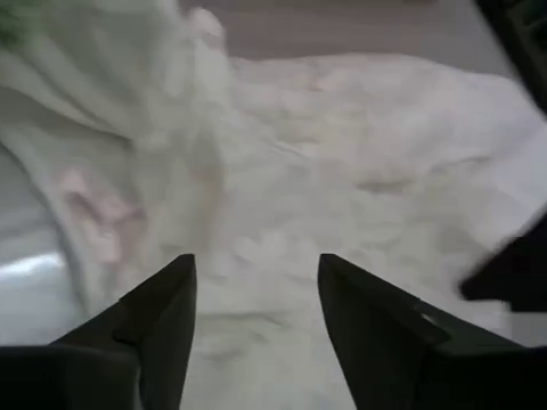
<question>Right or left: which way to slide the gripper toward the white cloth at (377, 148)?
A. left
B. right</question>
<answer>B</answer>
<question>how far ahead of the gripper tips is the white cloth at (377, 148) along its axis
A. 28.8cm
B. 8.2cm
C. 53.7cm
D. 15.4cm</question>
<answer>D</answer>
